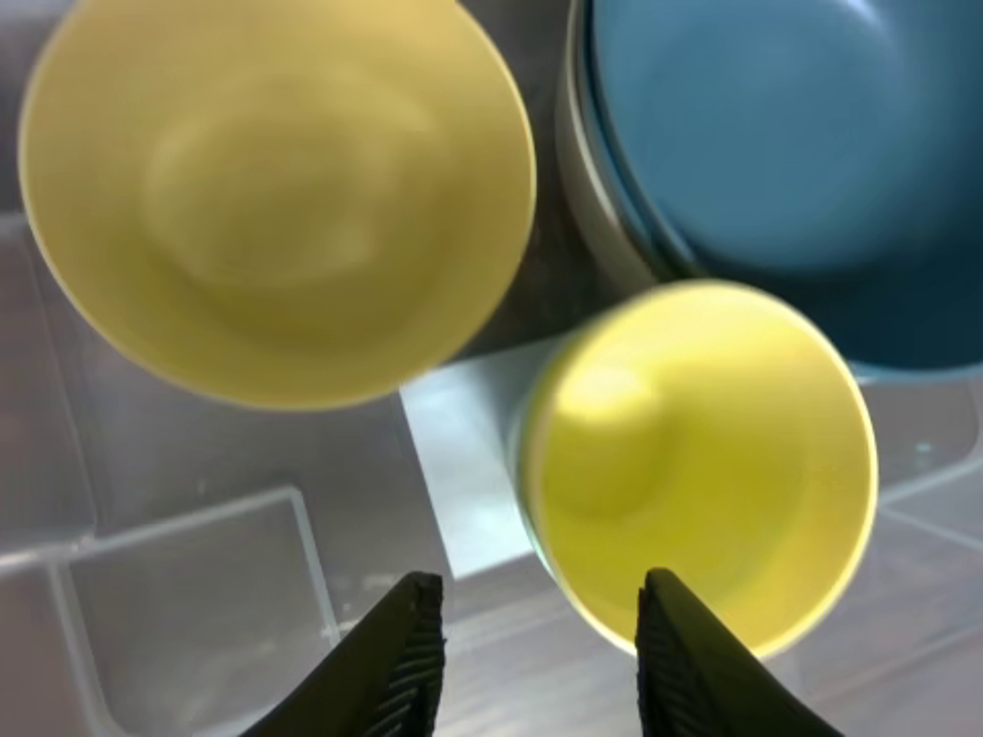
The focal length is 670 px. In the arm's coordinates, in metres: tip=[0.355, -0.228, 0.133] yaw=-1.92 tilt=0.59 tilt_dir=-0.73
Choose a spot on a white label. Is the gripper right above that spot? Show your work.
White label: at (461, 469)
Going straight down, the gripper lands at: (422, 499)
Offset right in the image: about 0.013 m
Offset up in the image: about 0.010 m
Image right, in the arm's axes = (cos(yaw), sin(yaw)) = (cos(-1.92), sin(-1.92)) = (-0.342, -0.940)
Image up, in the arm's axes = (-sin(yaw), cos(yaw)) = (0.940, -0.342)
Move = offset right * image right + offset up * image up = 0.013 * (-0.342, -0.940) + 0.010 * (0.940, -0.342) = (0.005, -0.016) m
Target = tip + move = (0.355, -0.228) + (0.005, -0.016) = (0.360, -0.244) m
Length of the move = sqrt(0.005^2 + (-0.016)^2) = 0.017 m
Lined up (within 0.02 m)? 0.017 < 0.02, so yes
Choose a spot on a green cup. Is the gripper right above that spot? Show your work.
Green cup: at (705, 471)
Going straight down, the gripper lands at: (422, 499)
Offset right in the image: about 0.076 m
Offset up in the image: about 0.013 m
Image right, in the arm's axes = (cos(yaw), sin(yaw)) = (cos(-1.92), sin(-1.92)) = (-0.342, -0.940)
Image up, in the arm's axes = (-sin(yaw), cos(yaw)) = (0.940, -0.342)
Move = offset right * image right + offset up * image up = 0.076 * (-0.342, -0.940) + 0.013 * (0.940, -0.342) = (-0.014, -0.076) m
Target = tip + move = (0.355, -0.228) + (-0.014, -0.076) = (0.341, -0.304) m
Length of the move = sqrt((-0.014)^2 + (-0.076)^2) = 0.077 m
Lined up (within 0.02 m)? 0.077 >= 0.02, so no
